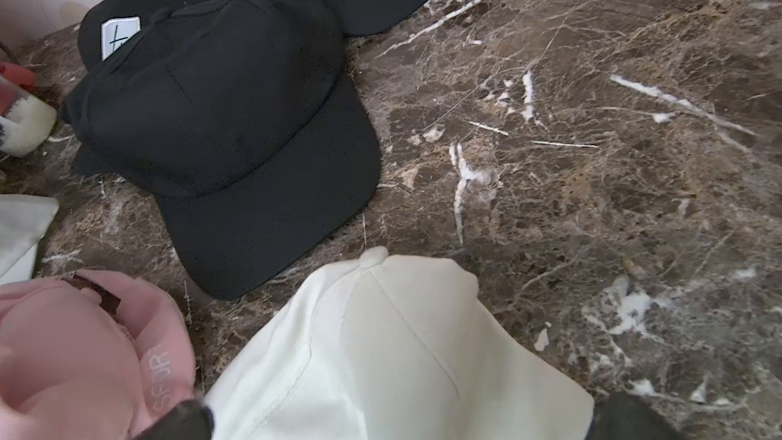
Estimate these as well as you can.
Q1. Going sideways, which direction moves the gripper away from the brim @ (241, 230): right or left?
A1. right

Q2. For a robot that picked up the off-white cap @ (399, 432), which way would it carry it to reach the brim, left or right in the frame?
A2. left

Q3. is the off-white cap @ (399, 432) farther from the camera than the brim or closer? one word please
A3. closer

